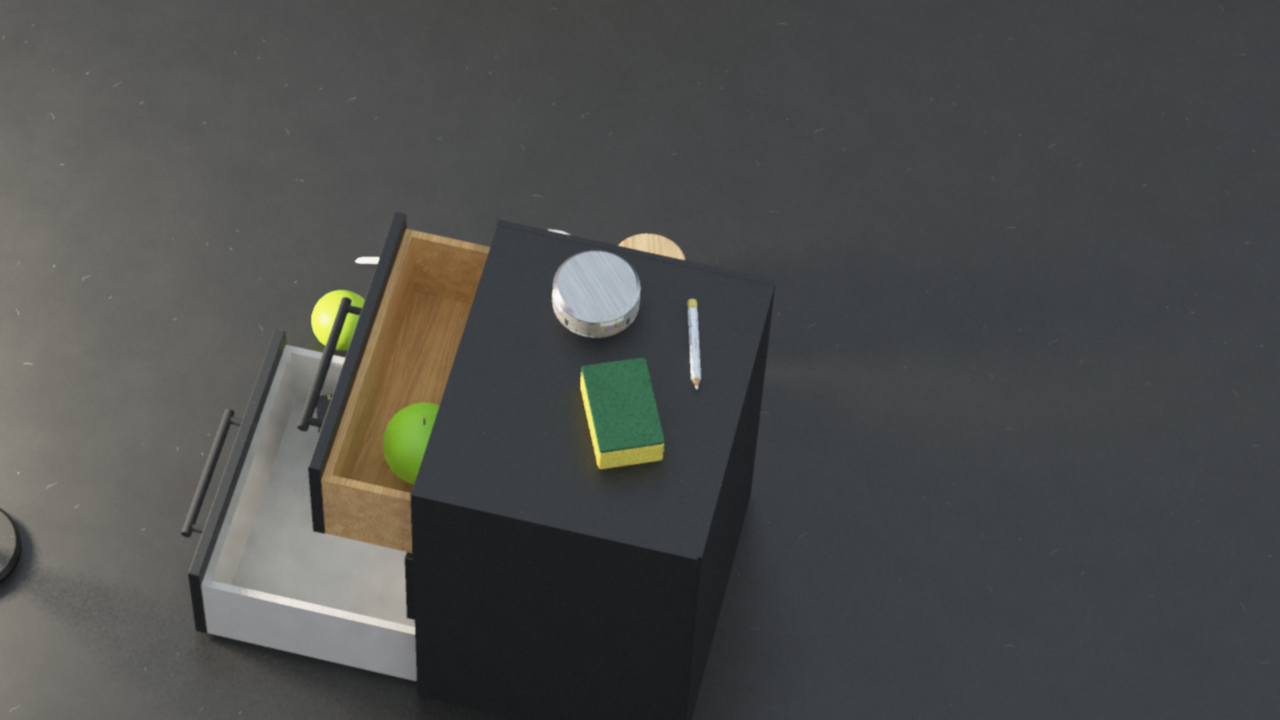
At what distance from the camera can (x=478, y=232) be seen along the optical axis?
4.18 metres

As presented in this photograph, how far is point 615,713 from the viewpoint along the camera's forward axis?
3789mm

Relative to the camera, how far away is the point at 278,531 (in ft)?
12.96

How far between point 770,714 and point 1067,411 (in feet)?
1.65

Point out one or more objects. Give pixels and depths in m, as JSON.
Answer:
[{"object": "sponge", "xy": [622, 413], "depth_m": 3.533}]

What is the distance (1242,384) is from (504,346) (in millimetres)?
938

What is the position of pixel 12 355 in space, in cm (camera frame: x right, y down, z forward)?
(-68.7, -0.5, 407.1)

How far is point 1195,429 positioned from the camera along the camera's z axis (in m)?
4.07

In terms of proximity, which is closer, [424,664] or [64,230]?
[424,664]

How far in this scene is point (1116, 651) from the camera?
3.92 m

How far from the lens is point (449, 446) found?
139.72 inches

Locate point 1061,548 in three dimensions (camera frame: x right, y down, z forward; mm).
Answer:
(452, 202, 3984)

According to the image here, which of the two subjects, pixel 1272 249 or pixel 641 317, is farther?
pixel 1272 249

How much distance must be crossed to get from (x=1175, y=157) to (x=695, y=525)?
3.352 feet

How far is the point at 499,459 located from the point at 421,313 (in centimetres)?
29.6

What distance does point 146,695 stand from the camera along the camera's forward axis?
12.636ft

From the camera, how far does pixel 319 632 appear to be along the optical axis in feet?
12.55

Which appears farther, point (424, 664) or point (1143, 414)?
point (1143, 414)
